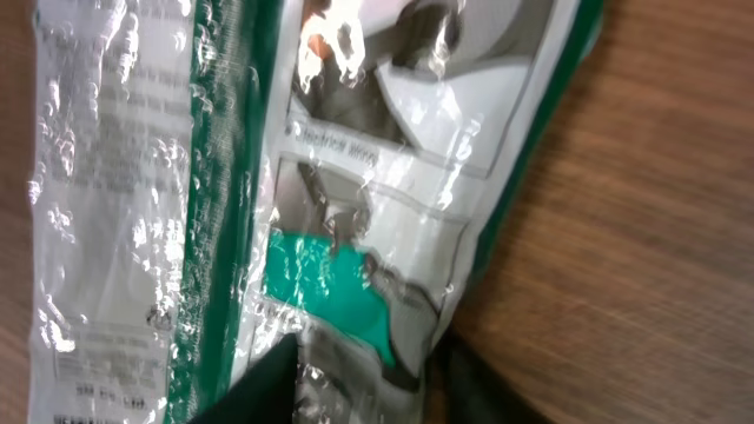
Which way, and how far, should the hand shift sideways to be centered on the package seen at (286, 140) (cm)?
1.8 cm to the left.

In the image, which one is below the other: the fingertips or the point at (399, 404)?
The point at (399, 404).

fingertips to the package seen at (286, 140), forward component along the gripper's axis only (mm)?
7 mm.

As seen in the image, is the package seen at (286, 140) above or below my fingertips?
Above.

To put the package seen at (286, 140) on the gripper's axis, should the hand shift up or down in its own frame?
Up.

